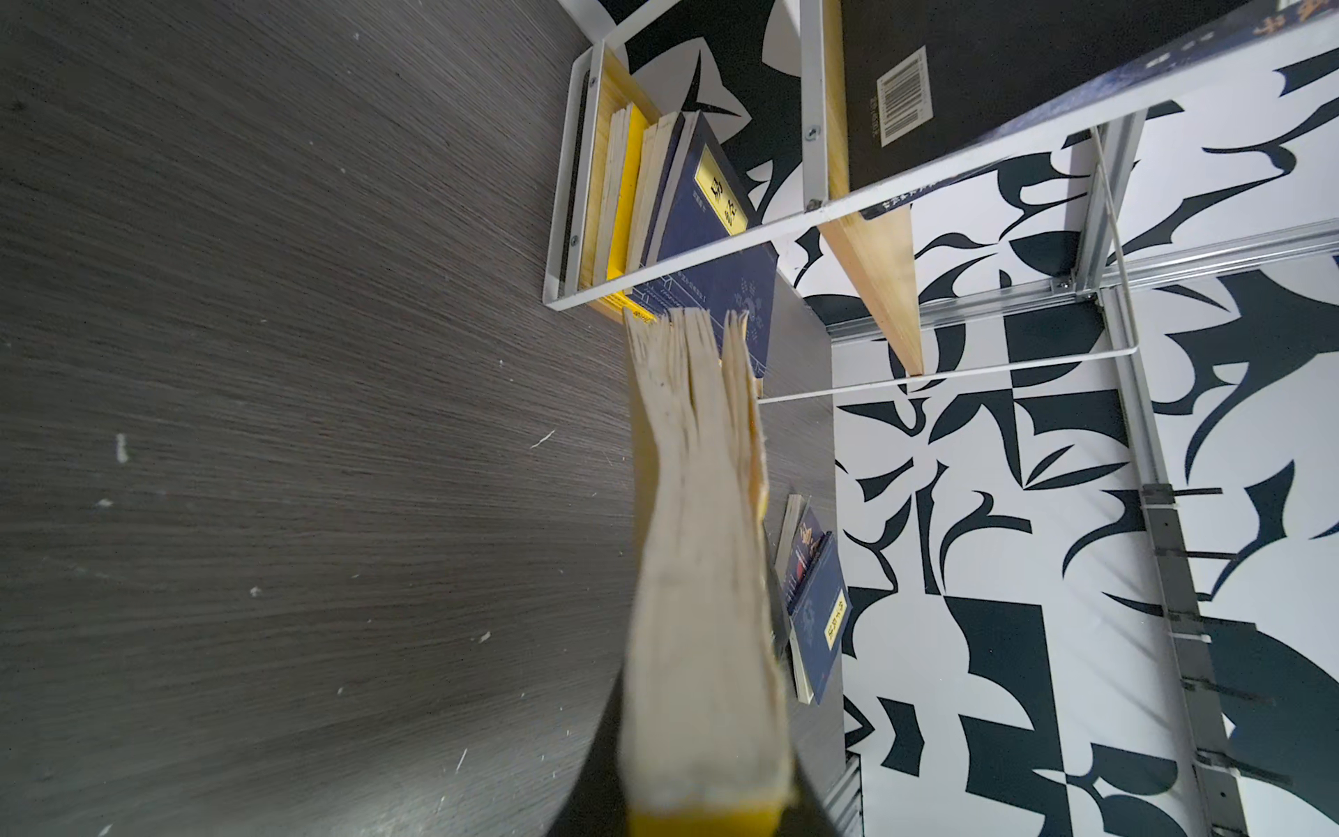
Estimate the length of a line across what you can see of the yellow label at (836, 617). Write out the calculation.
True size ≈ 8.0 cm
Edges: (827, 643), (844, 595)
Size in the image = √((844 − 827)² + (643 − 595)²) = 51 px
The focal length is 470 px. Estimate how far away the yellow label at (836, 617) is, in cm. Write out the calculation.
Depth = focal length × true size ÷ size in the image = 470 × 8.0 ÷ 51 = 73.7 cm
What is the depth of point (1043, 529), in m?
0.739
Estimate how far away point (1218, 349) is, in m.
0.676
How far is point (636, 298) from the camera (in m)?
0.337
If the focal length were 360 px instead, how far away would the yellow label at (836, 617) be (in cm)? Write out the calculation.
Depth = focal length × true size ÷ size in the image = 360 × 8.0 ÷ 51 = 56.5 cm
